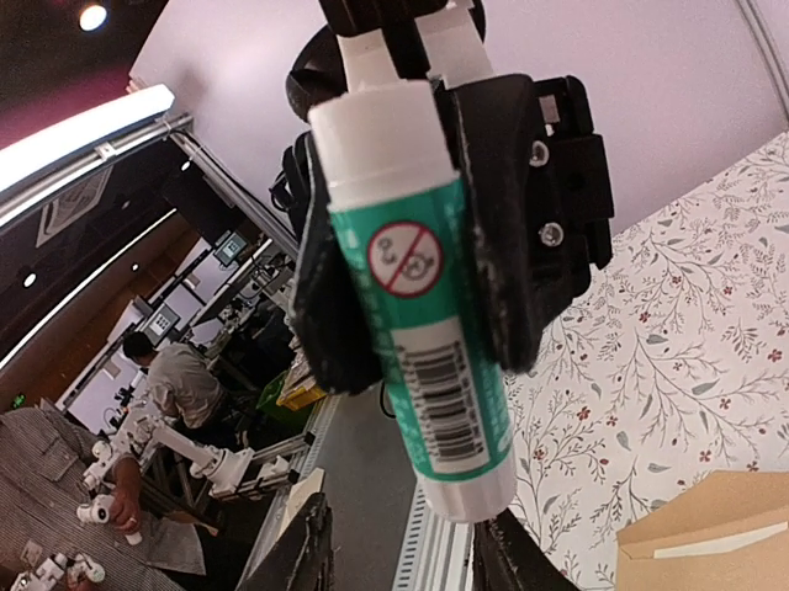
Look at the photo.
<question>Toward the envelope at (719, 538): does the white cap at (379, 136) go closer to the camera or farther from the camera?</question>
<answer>Farther.</answer>
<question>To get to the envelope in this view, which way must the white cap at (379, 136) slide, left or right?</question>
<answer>Right.</answer>
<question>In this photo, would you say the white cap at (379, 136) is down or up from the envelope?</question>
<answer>Up.</answer>
